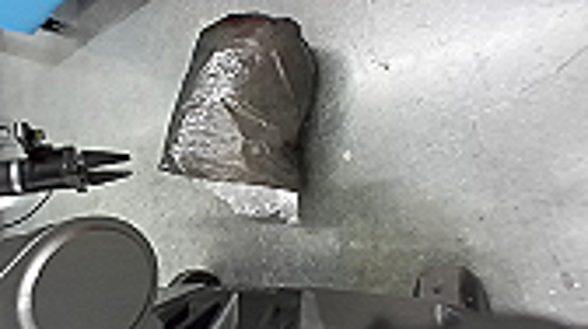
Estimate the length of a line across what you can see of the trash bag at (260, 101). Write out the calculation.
Real size ≈ 21.7 cm
Opposite edges: (184, 89), (309, 109)
Size in pixels = √((309 - 184)² + (109 - 89)²) = 127 px
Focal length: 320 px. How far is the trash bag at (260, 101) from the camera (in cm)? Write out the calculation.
Depth = focal length · real size / size in pixels = 320 · 21.7 / 127 = 54.7 cm
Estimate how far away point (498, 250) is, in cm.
46.1
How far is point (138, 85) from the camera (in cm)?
105.4
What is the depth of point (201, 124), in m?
0.52
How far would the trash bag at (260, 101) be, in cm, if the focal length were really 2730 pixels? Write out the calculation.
Depth = focal length · real size / size in pixels = 2730 · 21.7 / 127 = 466.5 cm
